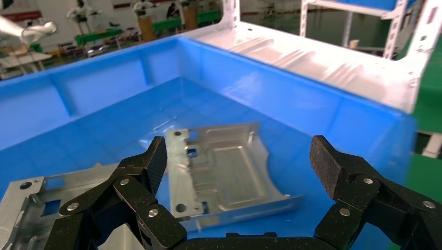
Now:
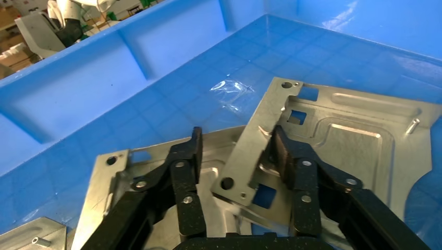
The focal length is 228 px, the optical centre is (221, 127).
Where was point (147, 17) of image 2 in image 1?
[79, 68]
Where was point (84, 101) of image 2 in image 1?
[2, 130]
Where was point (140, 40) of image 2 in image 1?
[69, 85]
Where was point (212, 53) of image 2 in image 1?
[133, 100]
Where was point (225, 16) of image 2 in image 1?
[147, 74]
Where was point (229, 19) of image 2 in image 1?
[150, 76]
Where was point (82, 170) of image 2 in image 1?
out of view
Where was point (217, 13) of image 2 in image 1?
[139, 71]
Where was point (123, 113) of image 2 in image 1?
[41, 143]
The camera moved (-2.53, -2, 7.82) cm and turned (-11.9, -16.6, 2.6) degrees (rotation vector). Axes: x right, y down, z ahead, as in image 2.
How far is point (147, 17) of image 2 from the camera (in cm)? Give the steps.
In image 1: (79, 68)
Lens distortion: small
Corrected for the turn = (79, 68) rotated by (11.9, 16.6, -2.6) degrees = (149, 30)
Disparity in y = 30 − 17 = 13 px
Pixels from centre = 30 − 127 = -97 px
Depth = (focal length × move down − pixels from centre × move ahead) ÷ disparity = (228 × (-2) − (-97) × 7.82) ÷ 13 = (-456 − (-758.54)) ÷ 13 = 302.54 ÷ 13 = 23.3 cm
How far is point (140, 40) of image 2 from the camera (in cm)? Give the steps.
In image 1: (69, 85)
Lens distortion: small
Corrected for the turn = (69, 85) rotated by (11.9, 16.6, -2.6) degrees = (143, 48)
Disparity in y = 48 − 40 = 8 px, too small to triangulate
Depth ≈ 24.1 cm
